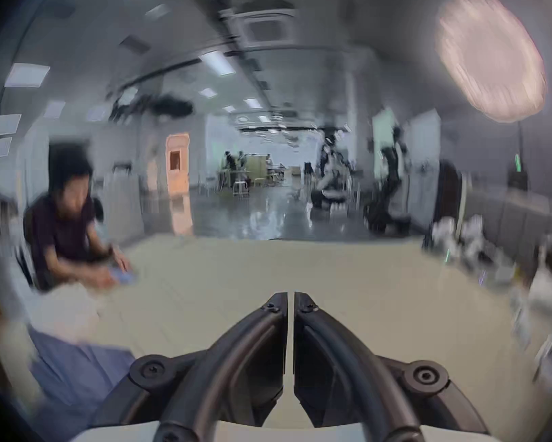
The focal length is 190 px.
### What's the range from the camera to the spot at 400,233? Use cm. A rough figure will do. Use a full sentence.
From the lens, the spot at 400,233 is about 236 cm away.

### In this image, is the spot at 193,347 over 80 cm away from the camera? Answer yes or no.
no

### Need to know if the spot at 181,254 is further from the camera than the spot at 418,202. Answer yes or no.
no

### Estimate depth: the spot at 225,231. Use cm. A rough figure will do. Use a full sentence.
The z-distance from the camera to the spot at 225,231 is 260 cm.

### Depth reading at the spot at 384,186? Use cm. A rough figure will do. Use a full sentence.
The spot at 384,186 appears at a camera distance of 244 cm.

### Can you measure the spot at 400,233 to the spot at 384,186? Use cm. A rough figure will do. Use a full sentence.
The 3D distance between the spot at 400,233 and the spot at 384,186 comes to 72 cm.

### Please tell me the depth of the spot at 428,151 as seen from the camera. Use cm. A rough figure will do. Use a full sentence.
Relative to the camera, the spot at 428,151 sits at a depth of 216 cm.

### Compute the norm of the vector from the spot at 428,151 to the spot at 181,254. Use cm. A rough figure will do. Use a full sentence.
The segment joining the spot at 428,151 and the spot at 181,254 has a length of 326 cm.

